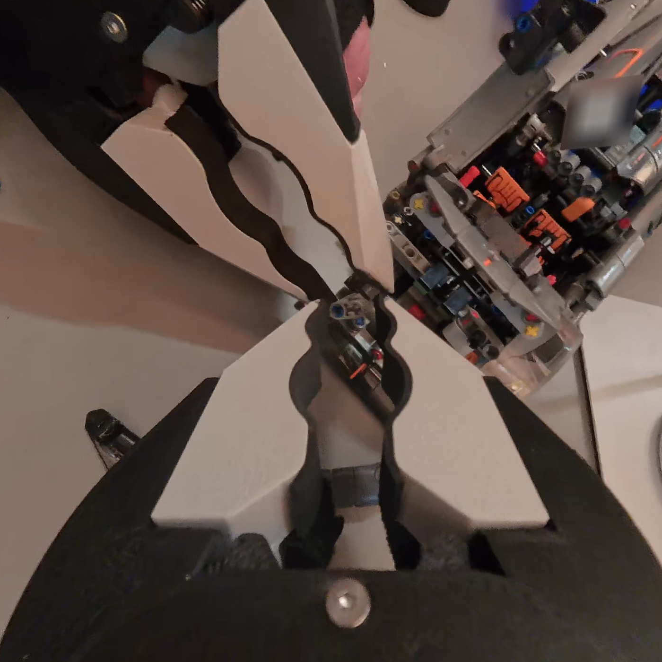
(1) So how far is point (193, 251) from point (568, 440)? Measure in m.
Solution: 0.224 metres
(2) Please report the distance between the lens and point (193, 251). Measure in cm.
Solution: 18.5 centimetres
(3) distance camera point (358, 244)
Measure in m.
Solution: 0.135 metres
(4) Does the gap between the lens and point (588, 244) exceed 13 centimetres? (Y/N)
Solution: Y
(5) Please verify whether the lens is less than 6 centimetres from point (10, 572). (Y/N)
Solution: N
